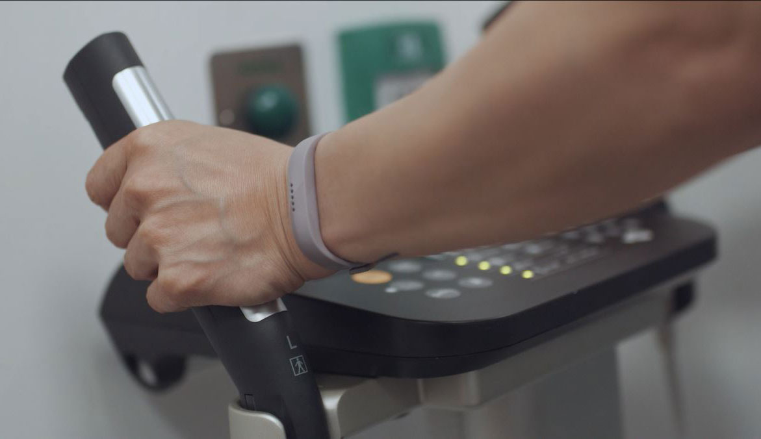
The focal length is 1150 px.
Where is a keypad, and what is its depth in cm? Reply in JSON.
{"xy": [507, 260], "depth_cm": 66.7}
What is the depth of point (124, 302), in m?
0.680
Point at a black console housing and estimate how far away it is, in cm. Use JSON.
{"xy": [448, 301], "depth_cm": 58.9}
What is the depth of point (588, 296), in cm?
61.4
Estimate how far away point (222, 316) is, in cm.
56.2
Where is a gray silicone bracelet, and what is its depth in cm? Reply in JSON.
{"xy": [309, 207], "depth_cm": 55.5}
